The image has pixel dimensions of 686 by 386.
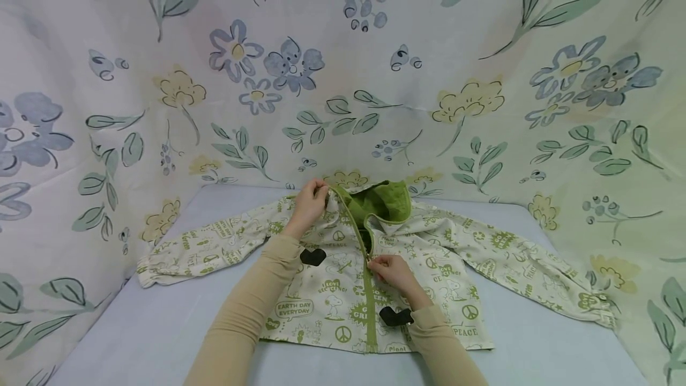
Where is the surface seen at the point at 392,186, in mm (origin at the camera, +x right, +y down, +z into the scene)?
(116, -16, 592)

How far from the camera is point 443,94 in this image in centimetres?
50.8

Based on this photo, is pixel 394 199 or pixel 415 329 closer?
pixel 415 329

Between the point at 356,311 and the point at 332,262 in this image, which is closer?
the point at 356,311

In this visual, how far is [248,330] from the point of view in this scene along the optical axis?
1.107ft

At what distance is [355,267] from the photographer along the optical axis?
565 millimetres

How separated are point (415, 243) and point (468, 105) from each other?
359 mm

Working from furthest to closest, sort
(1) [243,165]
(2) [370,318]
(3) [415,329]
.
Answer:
(1) [243,165] > (2) [370,318] > (3) [415,329]

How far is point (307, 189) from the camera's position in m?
0.494

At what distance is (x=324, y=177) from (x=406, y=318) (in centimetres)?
45.5

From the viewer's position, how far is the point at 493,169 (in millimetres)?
658

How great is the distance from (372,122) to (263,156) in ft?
1.024

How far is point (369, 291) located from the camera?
0.533 metres

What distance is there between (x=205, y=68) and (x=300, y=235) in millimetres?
413

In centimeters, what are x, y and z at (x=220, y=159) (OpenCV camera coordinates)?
(-34.7, -10.4, 70.4)

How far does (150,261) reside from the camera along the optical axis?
0.552 m

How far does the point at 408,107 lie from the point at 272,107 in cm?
30.1

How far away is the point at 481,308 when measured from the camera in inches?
19.91

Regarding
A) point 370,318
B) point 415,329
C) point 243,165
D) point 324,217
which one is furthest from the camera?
point 243,165

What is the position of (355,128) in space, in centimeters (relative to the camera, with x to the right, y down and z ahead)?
(2.8, -17.3, 60.3)

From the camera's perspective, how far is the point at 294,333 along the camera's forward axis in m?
0.467

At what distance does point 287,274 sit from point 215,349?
0.137m

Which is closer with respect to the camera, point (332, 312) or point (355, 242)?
point (332, 312)
